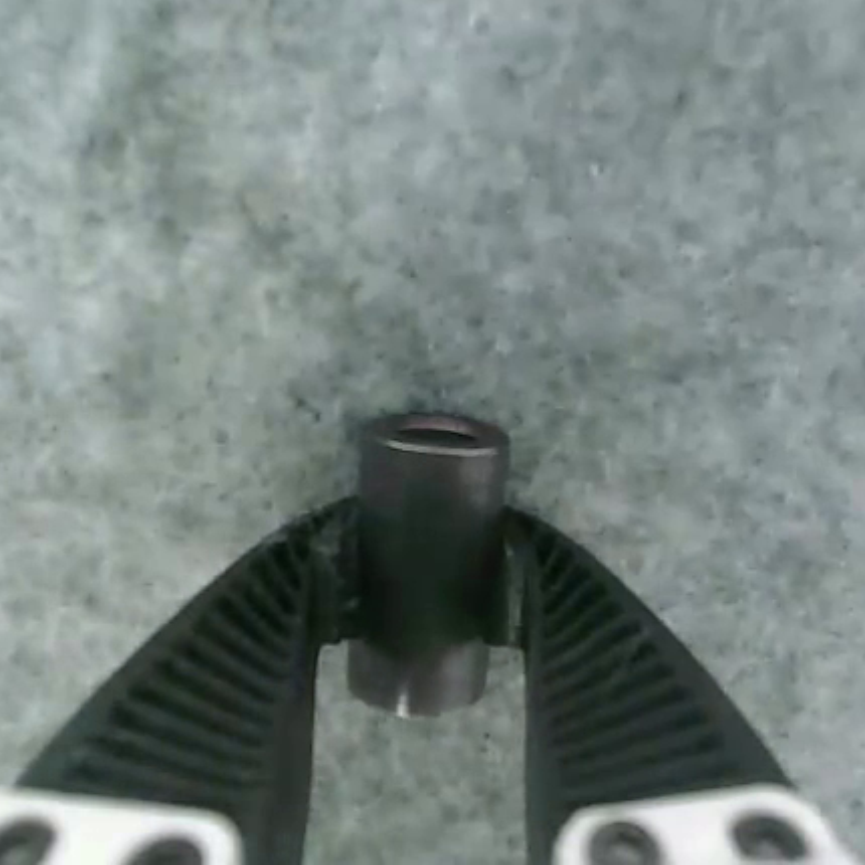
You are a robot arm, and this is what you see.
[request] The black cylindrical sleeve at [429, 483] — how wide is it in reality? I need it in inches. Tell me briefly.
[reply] In reality, the black cylindrical sleeve at [429, 483] is 0.7 inches wide.
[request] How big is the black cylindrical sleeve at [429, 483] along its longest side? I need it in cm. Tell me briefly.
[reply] Measured end to end, the black cylindrical sleeve at [429, 483] is approximately 3.7 centimeters.
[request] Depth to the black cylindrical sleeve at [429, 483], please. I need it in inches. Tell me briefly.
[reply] The camera is separated from the black cylindrical sleeve at [429, 483] by 4.2 inches.
